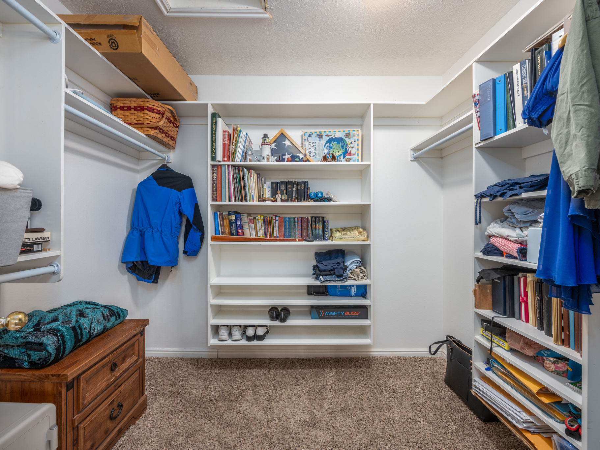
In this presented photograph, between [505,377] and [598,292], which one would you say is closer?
[598,292]

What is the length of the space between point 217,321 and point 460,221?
2047mm

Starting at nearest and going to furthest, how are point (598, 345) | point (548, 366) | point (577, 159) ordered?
1. point (577, 159)
2. point (598, 345)
3. point (548, 366)

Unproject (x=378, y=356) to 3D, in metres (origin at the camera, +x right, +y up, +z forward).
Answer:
(0.69, -1.17, 2.29)

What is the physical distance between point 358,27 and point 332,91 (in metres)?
0.56

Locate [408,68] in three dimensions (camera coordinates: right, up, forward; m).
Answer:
(0.92, 1.33, 2.21)

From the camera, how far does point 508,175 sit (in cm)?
149

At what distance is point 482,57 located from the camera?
1.46 metres

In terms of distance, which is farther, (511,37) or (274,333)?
(274,333)

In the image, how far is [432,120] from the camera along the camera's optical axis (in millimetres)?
2323

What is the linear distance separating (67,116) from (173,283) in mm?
1431

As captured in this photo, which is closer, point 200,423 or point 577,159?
point 577,159

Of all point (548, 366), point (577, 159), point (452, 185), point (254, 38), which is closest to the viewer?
point (577, 159)

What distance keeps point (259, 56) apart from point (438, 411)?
9.19ft

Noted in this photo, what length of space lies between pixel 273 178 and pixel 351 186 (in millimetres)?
687

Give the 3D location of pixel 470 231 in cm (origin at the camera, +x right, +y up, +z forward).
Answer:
(129, -5, 199)

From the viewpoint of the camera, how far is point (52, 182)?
3.33 feet

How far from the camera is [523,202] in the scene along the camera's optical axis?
52.5 inches

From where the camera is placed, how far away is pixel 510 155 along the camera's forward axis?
1498 mm

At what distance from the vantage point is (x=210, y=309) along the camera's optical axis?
1.92 meters

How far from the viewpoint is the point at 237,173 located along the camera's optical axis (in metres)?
1.95

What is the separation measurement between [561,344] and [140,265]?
8.26 ft

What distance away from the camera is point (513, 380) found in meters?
1.32
